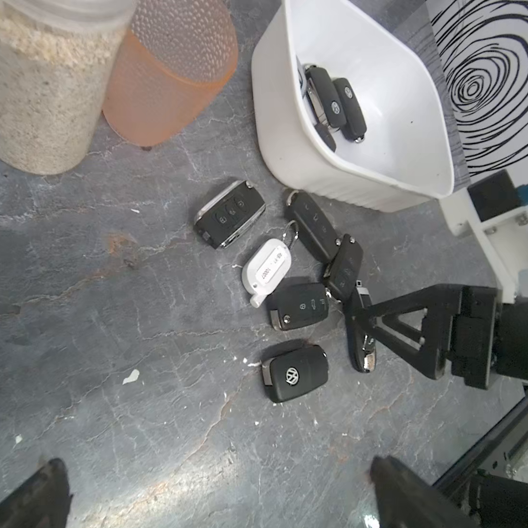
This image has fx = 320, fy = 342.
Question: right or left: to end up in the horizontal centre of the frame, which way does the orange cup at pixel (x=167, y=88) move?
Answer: Right

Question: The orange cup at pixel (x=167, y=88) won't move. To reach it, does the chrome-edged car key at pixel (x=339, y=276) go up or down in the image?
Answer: Up

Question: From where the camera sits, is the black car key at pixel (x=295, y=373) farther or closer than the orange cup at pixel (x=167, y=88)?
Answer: Farther

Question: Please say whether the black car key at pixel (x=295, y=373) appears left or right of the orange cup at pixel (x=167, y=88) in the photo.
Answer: Right

